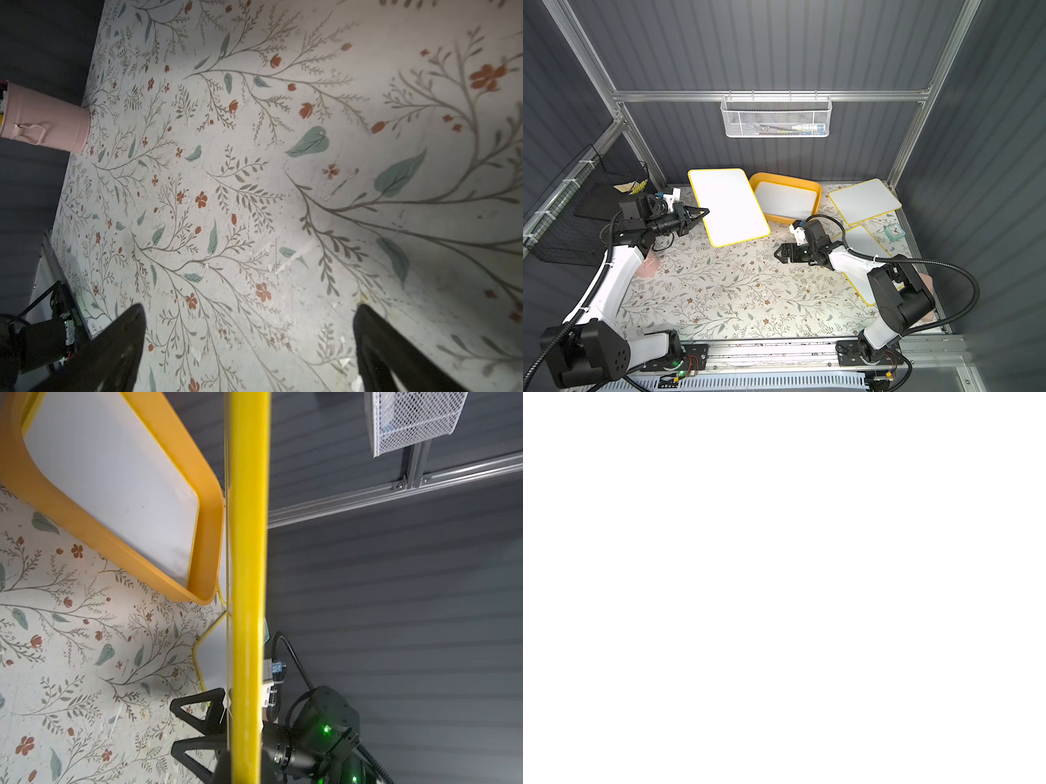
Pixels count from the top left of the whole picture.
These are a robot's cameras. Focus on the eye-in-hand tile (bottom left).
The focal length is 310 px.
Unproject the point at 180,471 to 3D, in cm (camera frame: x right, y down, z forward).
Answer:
(-15.1, -20.0, 55.8)

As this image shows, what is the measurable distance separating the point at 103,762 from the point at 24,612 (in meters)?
0.194

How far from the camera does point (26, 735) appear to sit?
28.0cm

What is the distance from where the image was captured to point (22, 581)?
293mm

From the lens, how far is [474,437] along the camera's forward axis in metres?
0.694

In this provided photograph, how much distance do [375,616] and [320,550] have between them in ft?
0.754

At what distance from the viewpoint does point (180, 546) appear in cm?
53.7

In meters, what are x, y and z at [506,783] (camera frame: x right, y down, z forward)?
(0.536, 0.404, 0.709)

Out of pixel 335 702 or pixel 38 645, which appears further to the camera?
pixel 335 702

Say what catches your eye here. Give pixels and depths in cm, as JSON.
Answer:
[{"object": "yellow-orange storage box", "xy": [8, 437], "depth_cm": 24.0}]

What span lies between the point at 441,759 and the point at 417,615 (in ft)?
1.053

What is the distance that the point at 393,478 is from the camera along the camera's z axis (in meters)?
0.832

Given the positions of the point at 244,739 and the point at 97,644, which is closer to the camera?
the point at 244,739

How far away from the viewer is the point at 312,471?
0.767 meters

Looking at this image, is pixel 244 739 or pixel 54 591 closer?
pixel 244 739

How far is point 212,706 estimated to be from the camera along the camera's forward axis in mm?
430

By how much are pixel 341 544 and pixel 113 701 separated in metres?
0.709

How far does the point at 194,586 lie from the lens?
0.534 m
